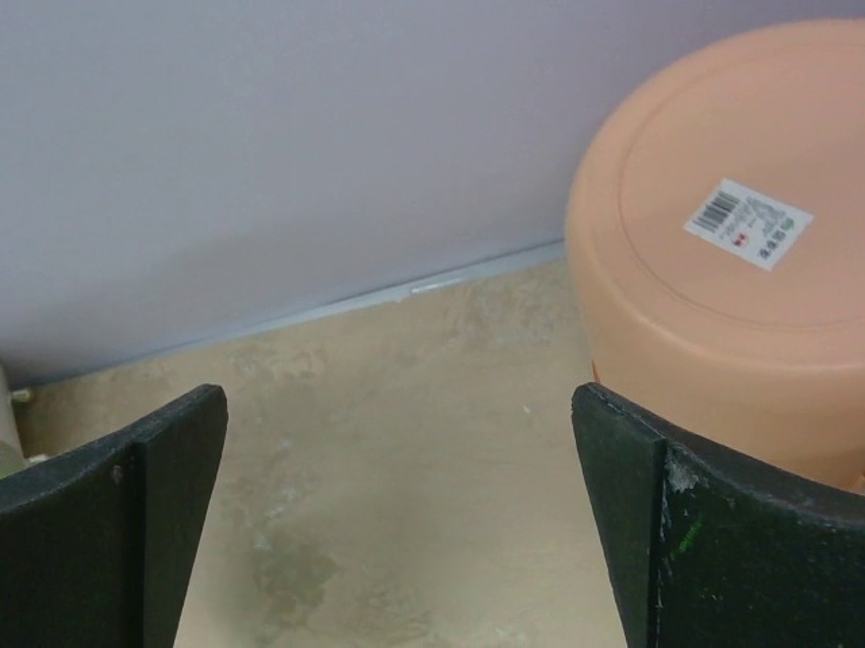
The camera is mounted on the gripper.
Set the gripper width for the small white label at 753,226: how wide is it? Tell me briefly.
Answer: The small white label at 753,226 measures 4.1 centimetres across.
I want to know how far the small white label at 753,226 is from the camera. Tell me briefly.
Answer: The z-distance from the camera to the small white label at 753,226 is 26.0 centimetres.
